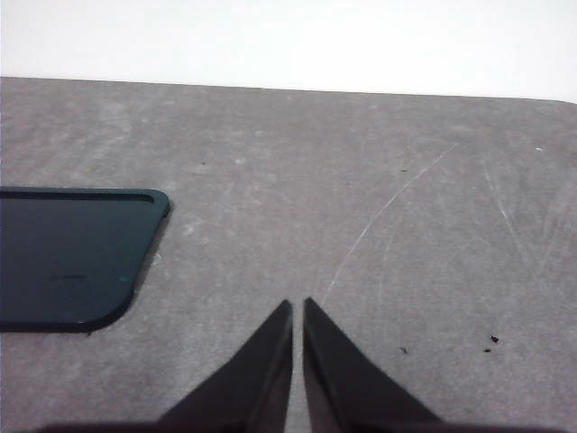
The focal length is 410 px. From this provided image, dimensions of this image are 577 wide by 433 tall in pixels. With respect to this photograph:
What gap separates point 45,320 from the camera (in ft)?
0.835

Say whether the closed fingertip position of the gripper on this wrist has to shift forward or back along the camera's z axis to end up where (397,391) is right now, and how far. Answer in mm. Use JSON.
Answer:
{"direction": "back", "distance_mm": 48}

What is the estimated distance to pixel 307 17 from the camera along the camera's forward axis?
2.085 ft

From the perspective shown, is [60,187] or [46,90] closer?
[60,187]

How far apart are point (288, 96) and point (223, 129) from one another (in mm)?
173

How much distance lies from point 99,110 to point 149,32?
0.164 m

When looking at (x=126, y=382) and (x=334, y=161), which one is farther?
(x=334, y=161)

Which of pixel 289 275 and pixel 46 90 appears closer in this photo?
pixel 289 275

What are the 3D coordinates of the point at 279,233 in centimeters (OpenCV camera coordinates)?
(-1.4, 1.6, 35.4)

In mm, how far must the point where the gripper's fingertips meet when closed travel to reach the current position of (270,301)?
166

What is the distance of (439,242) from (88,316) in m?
0.276

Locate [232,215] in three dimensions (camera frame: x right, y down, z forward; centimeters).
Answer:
(-5.8, 0.0, 37.3)

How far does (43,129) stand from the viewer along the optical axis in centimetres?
50.6

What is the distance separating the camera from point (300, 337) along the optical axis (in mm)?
260

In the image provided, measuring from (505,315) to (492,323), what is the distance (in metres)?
0.015

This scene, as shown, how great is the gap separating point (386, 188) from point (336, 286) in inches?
6.48

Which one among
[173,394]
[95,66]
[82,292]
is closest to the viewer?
[173,394]

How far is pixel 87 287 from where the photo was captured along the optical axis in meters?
0.281

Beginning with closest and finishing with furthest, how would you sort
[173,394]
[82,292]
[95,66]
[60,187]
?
[173,394] → [82,292] → [60,187] → [95,66]

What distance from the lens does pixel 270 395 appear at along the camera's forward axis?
0.267 ft

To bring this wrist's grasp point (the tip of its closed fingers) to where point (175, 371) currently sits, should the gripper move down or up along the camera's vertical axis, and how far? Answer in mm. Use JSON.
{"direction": "down", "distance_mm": 60}

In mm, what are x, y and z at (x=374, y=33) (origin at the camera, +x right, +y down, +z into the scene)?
(126, -290, 651)

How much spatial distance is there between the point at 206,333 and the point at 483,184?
343 millimetres

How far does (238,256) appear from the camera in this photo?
32.4cm

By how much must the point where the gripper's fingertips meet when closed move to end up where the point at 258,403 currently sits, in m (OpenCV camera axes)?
(-0.008, 0.003, -0.051)

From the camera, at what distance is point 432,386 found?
0.237 meters

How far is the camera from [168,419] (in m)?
0.068
